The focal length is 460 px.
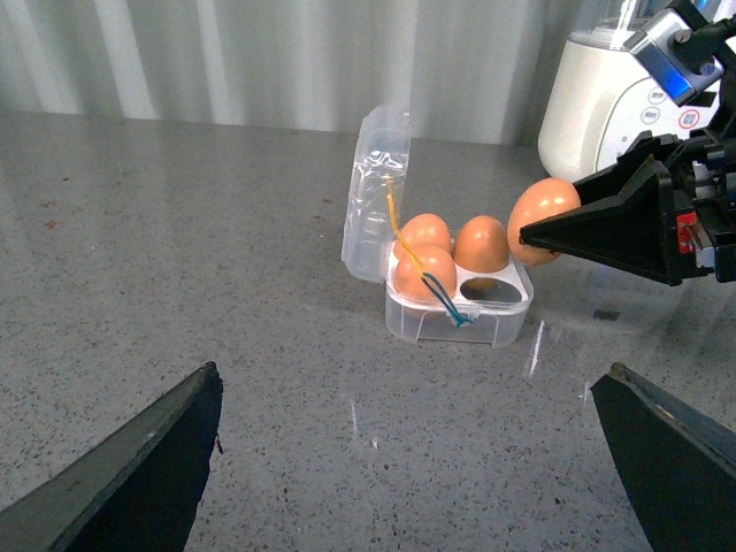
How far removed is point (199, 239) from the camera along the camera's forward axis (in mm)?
427

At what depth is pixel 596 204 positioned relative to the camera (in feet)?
0.835

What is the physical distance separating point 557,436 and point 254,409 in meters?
0.171

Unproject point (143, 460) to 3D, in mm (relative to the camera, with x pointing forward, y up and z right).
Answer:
(70, -27, -34)

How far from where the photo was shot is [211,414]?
94 mm

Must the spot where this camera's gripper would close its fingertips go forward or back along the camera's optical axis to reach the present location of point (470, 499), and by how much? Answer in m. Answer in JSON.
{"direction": "forward", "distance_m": 0.119}

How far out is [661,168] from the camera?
0.747ft

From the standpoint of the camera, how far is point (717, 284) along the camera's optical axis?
408 mm

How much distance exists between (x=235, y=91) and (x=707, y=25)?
0.673m

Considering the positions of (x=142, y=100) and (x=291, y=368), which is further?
(x=142, y=100)

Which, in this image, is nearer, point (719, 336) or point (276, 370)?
point (276, 370)

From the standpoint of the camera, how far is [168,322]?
1.060 ft

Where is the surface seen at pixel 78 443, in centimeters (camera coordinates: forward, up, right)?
(23.6, -8.3, -15.0)

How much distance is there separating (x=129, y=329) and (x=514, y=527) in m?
0.266

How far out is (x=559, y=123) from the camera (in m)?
0.540

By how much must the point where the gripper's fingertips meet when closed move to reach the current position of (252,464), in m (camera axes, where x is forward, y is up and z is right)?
(0.130, -0.070, -0.067)

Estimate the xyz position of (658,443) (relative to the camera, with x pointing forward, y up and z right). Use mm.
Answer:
(82, -29, 53)

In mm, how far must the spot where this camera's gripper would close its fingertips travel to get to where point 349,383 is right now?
186

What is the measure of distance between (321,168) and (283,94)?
0.694ft

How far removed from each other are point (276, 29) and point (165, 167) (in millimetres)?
285

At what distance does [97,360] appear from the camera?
0.288 metres

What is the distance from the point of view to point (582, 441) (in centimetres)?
25.5

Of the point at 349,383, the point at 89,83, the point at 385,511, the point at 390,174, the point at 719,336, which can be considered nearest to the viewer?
the point at 385,511

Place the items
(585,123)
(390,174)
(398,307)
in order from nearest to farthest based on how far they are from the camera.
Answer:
1. (390,174)
2. (398,307)
3. (585,123)

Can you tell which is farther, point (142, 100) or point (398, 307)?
point (142, 100)

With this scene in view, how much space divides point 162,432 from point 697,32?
11.05 inches

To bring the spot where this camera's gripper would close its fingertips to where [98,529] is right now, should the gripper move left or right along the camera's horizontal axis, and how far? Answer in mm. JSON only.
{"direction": "left", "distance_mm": 45}
